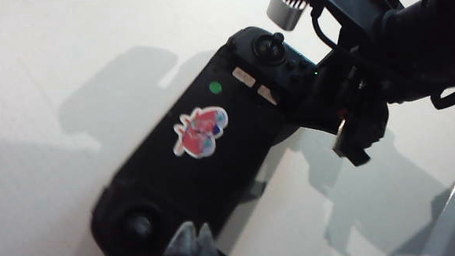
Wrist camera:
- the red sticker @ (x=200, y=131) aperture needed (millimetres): 36
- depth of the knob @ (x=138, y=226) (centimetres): 21.6
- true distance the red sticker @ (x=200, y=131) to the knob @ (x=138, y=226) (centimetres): 7.9
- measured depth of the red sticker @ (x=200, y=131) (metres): 0.265
